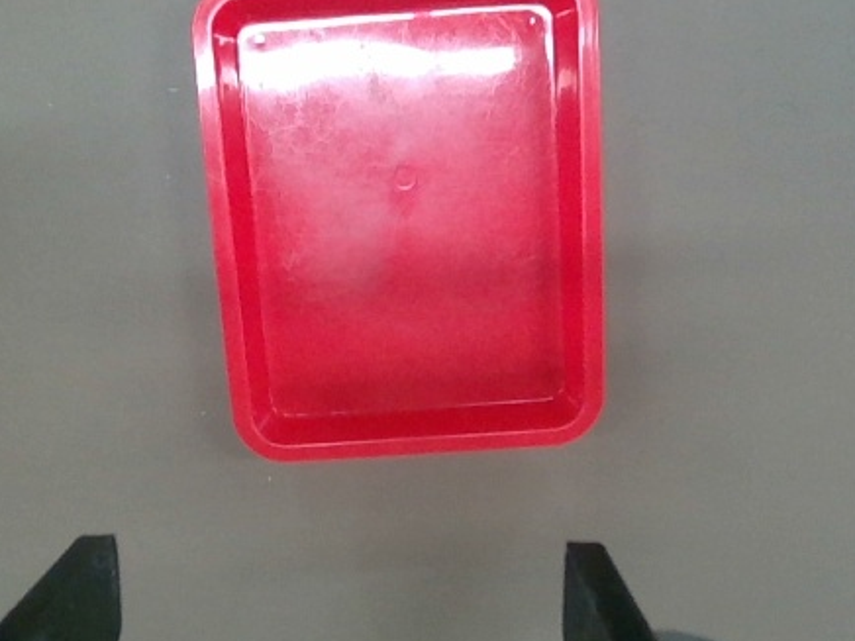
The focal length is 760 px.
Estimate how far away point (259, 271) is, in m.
0.55
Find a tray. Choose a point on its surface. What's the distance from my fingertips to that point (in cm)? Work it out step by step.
Where the fingertips would meet: at (349, 557), depth ~ 16.4 cm
Tray: at (401, 112), depth ~ 52.9 cm
Forward = object depth - fingertip depth = 52.9 - 16.4 = 36.5 cm
Right of the fingertips ~ 1.2 cm
Down from the fingertips ~ -17.7 cm
Distance = sqrt(forward**2 + right**2 + down**2) = sqrt(36.5**2 + 1.2**2 + (-17.7)**2) = 40.6 cm
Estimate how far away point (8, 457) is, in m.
0.57
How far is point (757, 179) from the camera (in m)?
0.54
